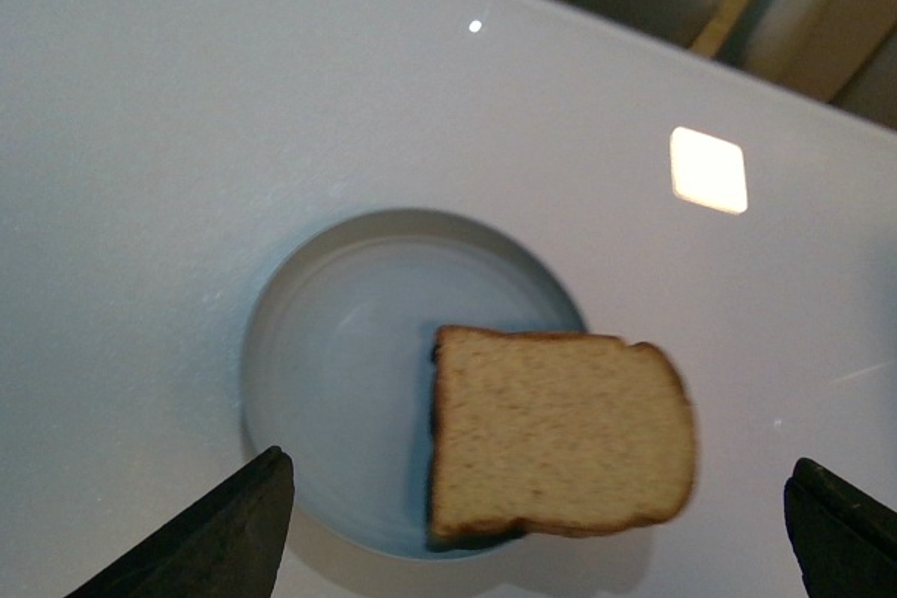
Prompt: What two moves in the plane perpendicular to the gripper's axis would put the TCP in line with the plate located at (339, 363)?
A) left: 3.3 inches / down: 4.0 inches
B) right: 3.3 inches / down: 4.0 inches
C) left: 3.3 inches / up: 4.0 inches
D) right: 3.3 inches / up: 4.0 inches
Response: A

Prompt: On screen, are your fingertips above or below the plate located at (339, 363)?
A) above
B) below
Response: B

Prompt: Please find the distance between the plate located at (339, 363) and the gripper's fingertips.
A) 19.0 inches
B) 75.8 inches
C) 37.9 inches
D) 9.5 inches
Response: D

